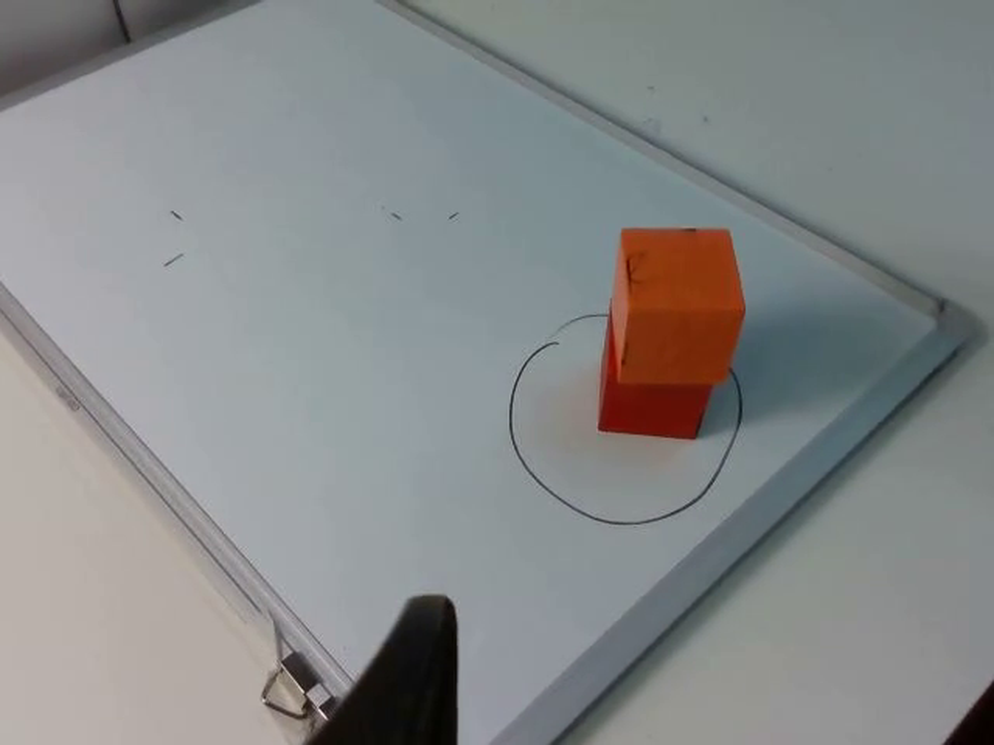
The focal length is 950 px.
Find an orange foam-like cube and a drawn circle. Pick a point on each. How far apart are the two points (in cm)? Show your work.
Orange foam-like cube: pixel (677, 306), depth: about 40.3 cm
Drawn circle: pixel (615, 480), depth: about 46.5 cm
Gap in the image plane: about 8.2 cm
Depth gap = 46.5 - 40.3 = 6.2 cm
Distance = sqrt(gap in the image plane^2 + depth gap^2) = sqrt(8.2^2 + 6.2^2) = 10.3 cm
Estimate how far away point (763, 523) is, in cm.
45.1
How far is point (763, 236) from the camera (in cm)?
58.4
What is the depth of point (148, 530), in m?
0.452
